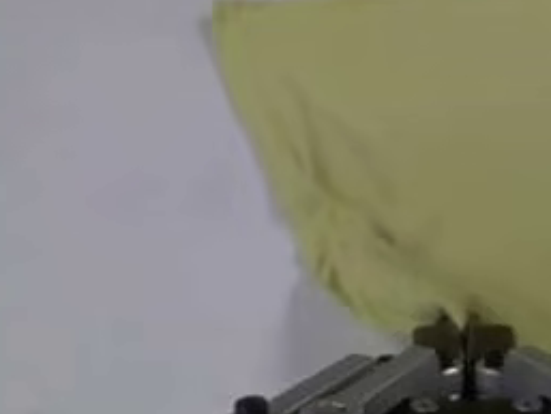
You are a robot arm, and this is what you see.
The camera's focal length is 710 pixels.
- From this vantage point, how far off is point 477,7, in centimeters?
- approx. 49.9 cm
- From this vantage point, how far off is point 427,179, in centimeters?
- approx. 35.3 cm
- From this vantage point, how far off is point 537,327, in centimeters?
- approx. 27.3 cm
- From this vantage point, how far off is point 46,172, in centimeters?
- approx. 40.1 cm
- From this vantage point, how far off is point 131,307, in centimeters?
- approx. 31.6 cm
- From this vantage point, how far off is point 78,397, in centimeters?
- approx. 28.4 cm
